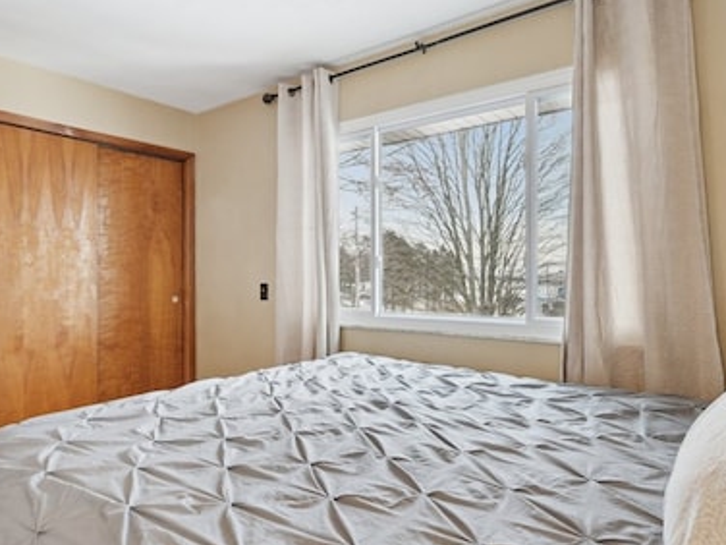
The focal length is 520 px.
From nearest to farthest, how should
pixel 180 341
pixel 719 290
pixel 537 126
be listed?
pixel 719 290 → pixel 537 126 → pixel 180 341

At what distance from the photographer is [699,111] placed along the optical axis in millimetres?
2237

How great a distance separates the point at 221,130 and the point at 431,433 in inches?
117

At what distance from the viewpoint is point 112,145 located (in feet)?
10.7

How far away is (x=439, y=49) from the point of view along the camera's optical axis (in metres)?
2.81

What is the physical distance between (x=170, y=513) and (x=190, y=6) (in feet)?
7.49

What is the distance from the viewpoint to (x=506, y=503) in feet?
3.21

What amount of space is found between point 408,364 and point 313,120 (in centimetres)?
154

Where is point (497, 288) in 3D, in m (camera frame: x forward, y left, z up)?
(2.70, -0.63, -0.09)

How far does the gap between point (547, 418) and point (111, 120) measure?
3046mm

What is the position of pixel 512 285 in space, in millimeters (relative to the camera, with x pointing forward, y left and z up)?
(2662, -695, -72)

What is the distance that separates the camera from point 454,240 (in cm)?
285

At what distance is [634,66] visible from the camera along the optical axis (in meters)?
2.27

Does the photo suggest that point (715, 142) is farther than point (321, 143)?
No

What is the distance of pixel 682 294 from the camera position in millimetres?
2149

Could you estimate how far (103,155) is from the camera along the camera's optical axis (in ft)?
10.5

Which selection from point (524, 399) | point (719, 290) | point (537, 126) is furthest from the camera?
point (537, 126)

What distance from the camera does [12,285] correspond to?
269cm

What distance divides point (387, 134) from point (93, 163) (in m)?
1.83

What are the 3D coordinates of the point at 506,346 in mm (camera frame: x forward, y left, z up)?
(2586, -657, -362)

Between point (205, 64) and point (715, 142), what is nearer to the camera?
point (715, 142)

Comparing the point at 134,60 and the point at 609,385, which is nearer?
the point at 609,385

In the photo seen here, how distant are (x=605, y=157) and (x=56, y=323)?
2.97 m
